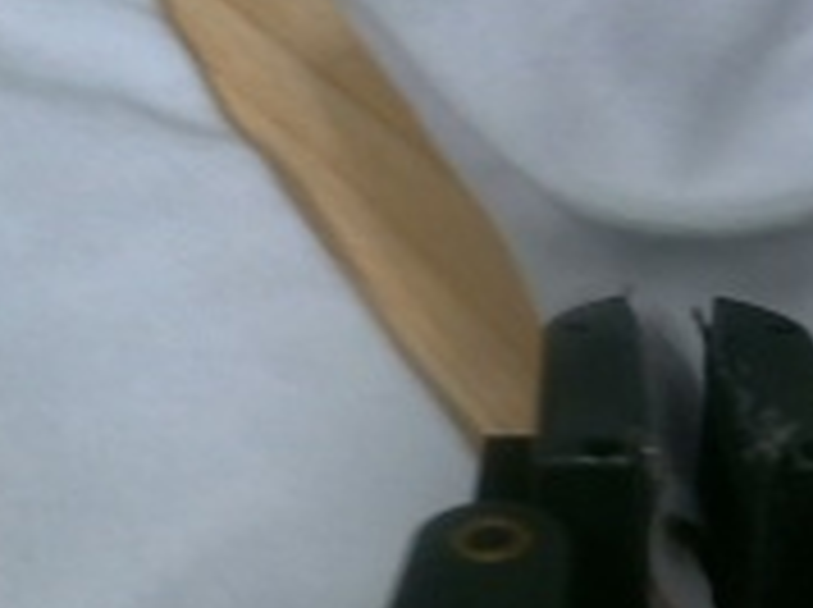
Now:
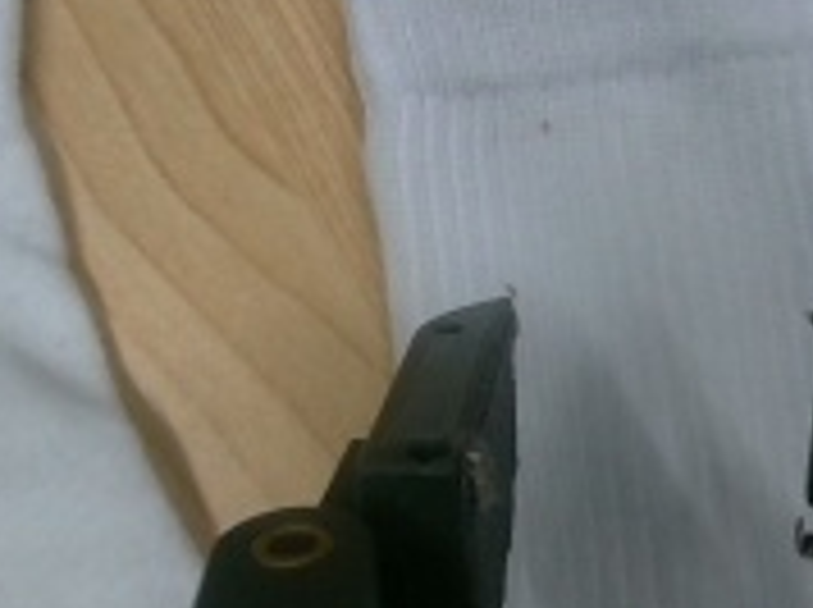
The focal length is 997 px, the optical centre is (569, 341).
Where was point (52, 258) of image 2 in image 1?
[147, 10]
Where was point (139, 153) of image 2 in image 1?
out of view
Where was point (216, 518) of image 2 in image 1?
[350, 252]
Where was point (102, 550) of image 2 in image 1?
[239, 285]
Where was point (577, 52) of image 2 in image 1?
out of view
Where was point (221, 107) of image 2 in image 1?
out of view
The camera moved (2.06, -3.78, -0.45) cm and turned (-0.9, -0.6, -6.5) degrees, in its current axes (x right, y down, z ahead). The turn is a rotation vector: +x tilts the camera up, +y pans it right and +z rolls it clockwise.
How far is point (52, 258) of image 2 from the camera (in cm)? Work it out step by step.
Same point in image 1: (147, 10)
Lens distortion: small
With the camera's turn undone = (147, 10) rotated by (0.9, 0.6, 6.5) degrees = (198, -51)
Disparity in y = -51 - 258 = -309 px
Pixels from centre = -51 - 341 = -392 px
Depth = (focal length * move down - pixels from centre * move ahead) / disparity = (997 * (-3.78) - (-392) * (-0.45)) / (-309) = (-3768.66 - 176.4) / (-309) = -3945.06 / (-309) = 12.8 cm
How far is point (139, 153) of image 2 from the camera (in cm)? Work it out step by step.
Same point in image 1: out of view, so can't triangulate
Depth by eye: about 13.3 cm
